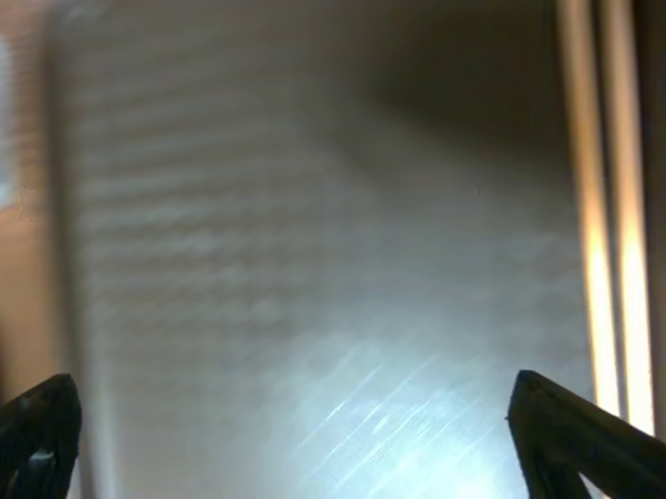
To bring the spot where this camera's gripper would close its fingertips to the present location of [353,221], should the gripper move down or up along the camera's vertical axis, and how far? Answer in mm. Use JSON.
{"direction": "up", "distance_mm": 47}

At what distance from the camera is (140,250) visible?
0.24 meters

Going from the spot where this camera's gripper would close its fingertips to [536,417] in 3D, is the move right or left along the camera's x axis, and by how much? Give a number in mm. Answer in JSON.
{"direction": "right", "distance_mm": 47}

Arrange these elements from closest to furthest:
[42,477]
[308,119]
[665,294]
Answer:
[42,477], [665,294], [308,119]

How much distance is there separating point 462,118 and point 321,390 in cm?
13.8

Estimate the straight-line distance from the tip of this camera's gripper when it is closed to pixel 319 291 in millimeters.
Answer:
119

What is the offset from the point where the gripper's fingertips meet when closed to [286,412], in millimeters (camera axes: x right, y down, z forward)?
(-16, 46, 127)

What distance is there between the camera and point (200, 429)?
23.6 cm

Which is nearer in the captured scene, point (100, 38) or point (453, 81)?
point (453, 81)

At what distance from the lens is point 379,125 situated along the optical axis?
20.1cm

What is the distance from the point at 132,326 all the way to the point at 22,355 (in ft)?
0.30

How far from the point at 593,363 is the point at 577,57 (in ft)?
0.39

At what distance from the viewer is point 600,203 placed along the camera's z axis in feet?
0.58

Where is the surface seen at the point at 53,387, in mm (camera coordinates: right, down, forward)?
(-54, 27, 83)

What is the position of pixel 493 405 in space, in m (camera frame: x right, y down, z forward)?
(0.067, 0.066, 0.195)

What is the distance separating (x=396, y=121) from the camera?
7.81 inches

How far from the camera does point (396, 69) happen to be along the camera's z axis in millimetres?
197

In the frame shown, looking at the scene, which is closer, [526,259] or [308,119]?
[526,259]

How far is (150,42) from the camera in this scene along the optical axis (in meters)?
0.23

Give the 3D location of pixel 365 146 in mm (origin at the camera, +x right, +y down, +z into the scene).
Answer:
(14, -46, 203)

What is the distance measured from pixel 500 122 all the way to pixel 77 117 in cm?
22.4

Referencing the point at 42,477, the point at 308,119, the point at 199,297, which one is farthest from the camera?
the point at 199,297

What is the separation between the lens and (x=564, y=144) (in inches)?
7.14

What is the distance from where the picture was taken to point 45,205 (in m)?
0.26

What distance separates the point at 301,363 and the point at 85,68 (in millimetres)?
203

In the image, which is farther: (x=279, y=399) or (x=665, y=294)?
(x=279, y=399)

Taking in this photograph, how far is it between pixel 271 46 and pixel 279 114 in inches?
1.28
